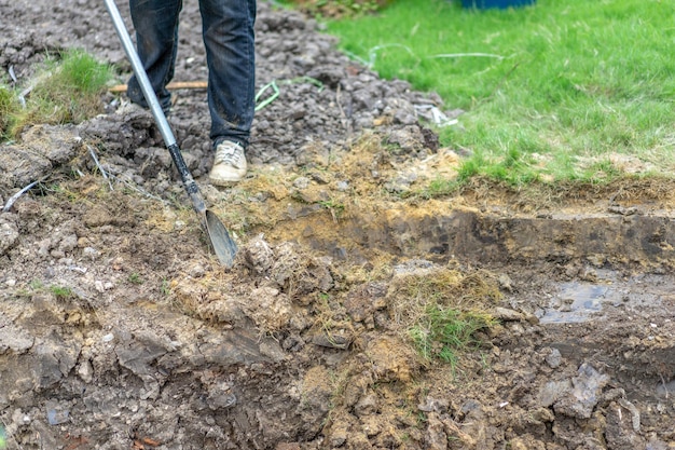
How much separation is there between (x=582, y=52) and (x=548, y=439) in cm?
273

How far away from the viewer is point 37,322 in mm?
2764

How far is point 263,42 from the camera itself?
5.55 metres

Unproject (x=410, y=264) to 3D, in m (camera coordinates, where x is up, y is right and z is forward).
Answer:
(-0.18, 0.33, 3.24)

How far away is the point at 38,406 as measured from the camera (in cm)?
271

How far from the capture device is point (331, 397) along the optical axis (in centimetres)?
291

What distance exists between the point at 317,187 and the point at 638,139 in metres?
1.67

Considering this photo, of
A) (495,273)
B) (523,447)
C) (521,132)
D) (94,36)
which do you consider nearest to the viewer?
(523,447)

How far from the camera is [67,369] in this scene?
2.71 meters

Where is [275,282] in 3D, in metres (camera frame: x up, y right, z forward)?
(-0.24, -0.26, 2.98)

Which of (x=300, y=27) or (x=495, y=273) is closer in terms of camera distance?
(x=495, y=273)

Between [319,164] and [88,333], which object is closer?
[88,333]

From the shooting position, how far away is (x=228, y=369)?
112 inches

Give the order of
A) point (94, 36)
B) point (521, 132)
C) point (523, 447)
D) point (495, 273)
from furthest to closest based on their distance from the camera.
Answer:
point (94, 36)
point (521, 132)
point (495, 273)
point (523, 447)

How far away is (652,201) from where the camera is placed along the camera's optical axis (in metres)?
3.37

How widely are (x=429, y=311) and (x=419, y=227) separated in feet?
1.86

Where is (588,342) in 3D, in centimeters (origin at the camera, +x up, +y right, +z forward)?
(-48, 102, 294)

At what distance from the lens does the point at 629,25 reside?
4734mm

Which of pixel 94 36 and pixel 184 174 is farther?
pixel 94 36

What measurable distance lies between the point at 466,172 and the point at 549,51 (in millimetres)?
1573

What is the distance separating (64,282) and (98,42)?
284 cm

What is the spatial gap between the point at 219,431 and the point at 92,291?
749 mm

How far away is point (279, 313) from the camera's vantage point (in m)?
2.89
